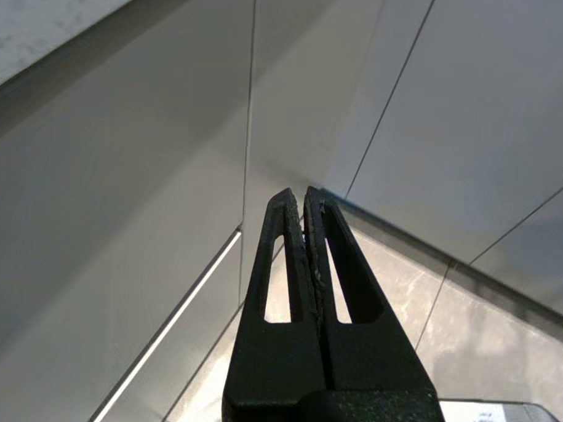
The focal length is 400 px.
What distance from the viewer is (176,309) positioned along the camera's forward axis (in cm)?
43.6

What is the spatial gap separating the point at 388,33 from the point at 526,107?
9.07 inches

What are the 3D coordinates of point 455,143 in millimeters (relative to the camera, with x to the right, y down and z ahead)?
(300, -118, 712)

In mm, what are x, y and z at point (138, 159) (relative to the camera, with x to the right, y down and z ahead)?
(-85, -31, 234)

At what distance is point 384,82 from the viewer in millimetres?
695

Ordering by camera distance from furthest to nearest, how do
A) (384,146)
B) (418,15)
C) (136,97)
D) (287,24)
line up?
1. (384,146)
2. (418,15)
3. (287,24)
4. (136,97)

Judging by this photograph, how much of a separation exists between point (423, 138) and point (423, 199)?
161mm

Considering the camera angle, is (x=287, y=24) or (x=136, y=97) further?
(x=287, y=24)

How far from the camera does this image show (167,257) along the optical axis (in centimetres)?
34.3

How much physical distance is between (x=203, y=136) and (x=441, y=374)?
829 millimetres

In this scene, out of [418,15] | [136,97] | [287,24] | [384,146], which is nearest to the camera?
[136,97]

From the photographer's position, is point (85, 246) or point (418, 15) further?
point (418, 15)

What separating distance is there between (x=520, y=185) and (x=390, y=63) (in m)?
0.307

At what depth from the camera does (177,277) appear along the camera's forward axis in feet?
1.281

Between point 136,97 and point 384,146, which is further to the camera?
point 384,146

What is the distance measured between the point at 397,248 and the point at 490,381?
1.156ft

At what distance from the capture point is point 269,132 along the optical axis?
1.343 feet

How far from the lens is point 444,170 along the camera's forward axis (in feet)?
2.515

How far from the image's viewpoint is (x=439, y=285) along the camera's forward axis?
985 millimetres

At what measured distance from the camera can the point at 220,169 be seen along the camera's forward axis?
1.137ft

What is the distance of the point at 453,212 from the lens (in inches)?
32.85

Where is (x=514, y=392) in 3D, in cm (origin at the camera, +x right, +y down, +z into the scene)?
(50.2, 39.4, 88.2)

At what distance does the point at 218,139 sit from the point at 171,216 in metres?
0.071
